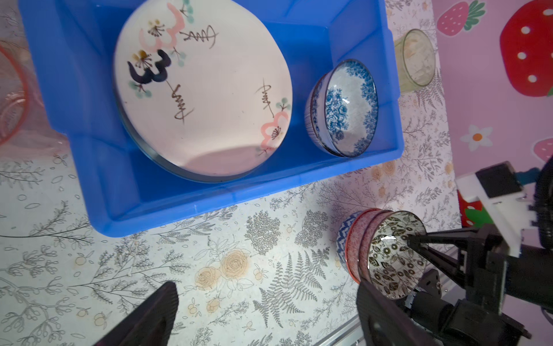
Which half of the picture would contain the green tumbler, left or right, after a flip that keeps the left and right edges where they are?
right
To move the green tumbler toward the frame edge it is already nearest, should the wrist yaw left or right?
left
